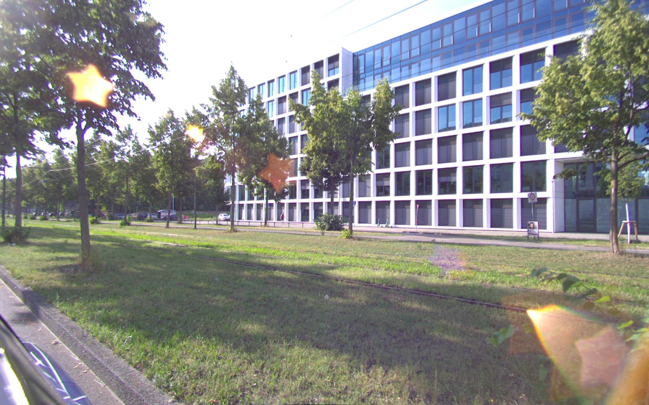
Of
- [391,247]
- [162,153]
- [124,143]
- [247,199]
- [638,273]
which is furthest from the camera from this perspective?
[247,199]

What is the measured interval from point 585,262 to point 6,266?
14930mm

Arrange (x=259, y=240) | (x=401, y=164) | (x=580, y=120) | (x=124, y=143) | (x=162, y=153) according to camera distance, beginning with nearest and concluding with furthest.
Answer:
(x=580, y=120) → (x=259, y=240) → (x=162, y=153) → (x=124, y=143) → (x=401, y=164)

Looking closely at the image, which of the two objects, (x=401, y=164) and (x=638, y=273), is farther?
(x=401, y=164)

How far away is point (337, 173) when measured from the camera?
29230 mm

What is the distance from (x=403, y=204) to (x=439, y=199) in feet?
14.7

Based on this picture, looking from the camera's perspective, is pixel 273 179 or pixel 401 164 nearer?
pixel 273 179

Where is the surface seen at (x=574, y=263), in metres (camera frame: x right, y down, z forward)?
(7.09, 1.69, 9.38)

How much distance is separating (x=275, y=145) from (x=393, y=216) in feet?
53.2

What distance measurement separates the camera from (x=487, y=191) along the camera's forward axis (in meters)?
34.0

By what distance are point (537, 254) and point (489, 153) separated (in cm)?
2628

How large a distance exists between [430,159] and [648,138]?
2787cm

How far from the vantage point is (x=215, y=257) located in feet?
35.0

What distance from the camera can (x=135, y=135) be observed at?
36595 mm

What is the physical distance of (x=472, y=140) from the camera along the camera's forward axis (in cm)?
3544

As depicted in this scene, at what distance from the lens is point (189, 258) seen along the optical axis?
1051 cm

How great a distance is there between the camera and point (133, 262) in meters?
9.36

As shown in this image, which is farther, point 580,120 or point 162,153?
point 162,153

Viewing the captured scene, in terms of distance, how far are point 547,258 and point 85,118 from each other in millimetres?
12654

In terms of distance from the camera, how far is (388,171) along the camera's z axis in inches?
1635

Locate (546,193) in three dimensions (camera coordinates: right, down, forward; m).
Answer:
(20.66, -0.73, 30.73)

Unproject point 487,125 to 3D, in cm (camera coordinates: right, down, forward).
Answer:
(1703, -746, 3421)

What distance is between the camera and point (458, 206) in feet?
118
